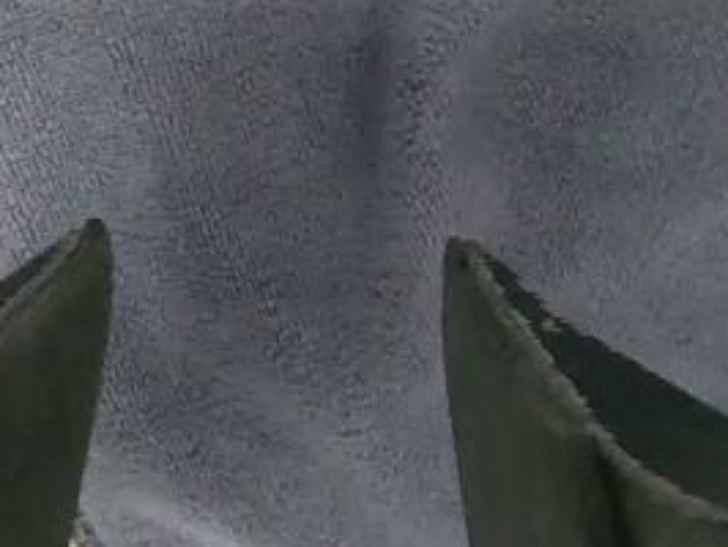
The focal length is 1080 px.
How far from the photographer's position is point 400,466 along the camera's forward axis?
204mm

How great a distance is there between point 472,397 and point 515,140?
59 millimetres

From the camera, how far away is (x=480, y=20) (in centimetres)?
16.1

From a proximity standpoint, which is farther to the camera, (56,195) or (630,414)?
(56,195)

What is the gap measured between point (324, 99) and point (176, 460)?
0.073 m

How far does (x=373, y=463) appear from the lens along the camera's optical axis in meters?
0.203

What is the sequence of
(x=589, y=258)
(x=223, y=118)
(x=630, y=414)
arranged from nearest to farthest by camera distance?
(x=630, y=414), (x=223, y=118), (x=589, y=258)

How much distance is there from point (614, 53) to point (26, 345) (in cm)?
10.4

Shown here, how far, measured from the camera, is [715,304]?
0.200 meters

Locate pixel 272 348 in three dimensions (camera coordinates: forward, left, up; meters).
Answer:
(0.186, 0.016, -0.012)

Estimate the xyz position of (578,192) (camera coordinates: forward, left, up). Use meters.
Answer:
(0.181, -0.036, 0.014)

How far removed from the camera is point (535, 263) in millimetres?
187

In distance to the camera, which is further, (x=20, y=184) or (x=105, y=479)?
(x=105, y=479)

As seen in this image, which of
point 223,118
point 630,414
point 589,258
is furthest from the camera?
point 589,258

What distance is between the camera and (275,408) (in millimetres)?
192

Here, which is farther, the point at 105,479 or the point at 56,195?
the point at 105,479

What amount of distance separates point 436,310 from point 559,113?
0.131 feet

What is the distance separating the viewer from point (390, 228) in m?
0.177

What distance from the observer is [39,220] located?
16.7cm

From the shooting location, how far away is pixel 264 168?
0.168m

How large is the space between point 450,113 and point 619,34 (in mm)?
29

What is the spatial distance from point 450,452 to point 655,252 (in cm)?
5.2

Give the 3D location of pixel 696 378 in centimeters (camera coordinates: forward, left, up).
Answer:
(20.7, -6.2, -1.9)
